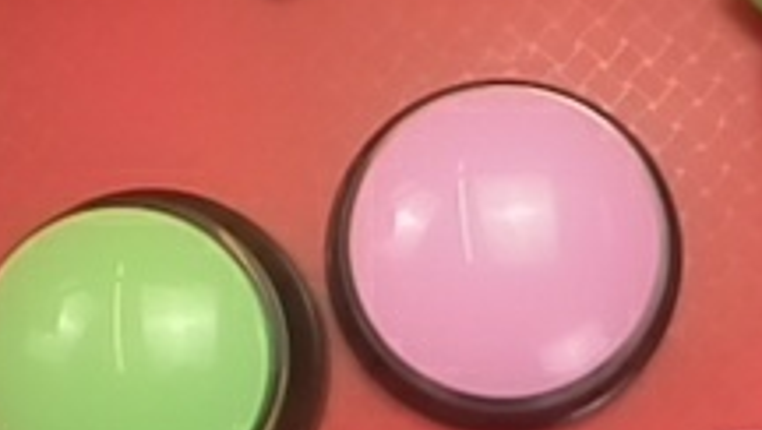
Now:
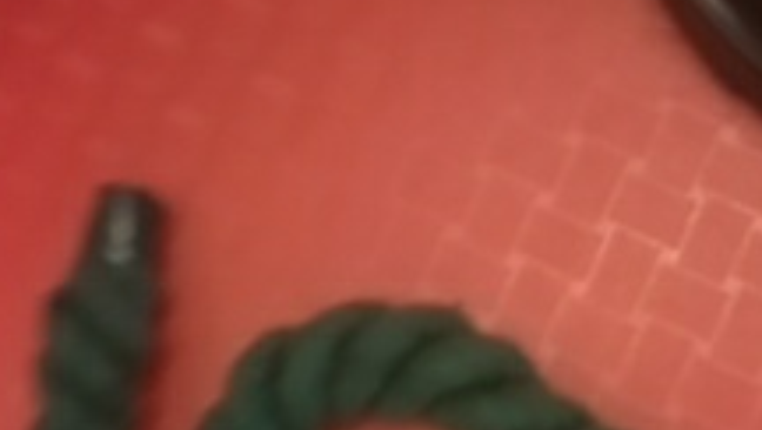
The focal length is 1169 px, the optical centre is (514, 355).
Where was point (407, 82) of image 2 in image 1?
out of view
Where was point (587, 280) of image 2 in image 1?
out of view
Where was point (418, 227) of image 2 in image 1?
out of view
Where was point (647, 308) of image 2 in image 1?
out of view
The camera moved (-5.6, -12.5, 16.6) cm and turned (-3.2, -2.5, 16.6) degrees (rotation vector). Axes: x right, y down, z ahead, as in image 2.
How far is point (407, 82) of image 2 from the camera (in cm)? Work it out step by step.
In image 1: out of view, so can't triangulate
Depth by eye ≈ 13.4 cm
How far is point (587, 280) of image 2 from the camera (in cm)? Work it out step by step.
In image 1: out of view, so can't triangulate
Depth by eye ≈ 13.2 cm
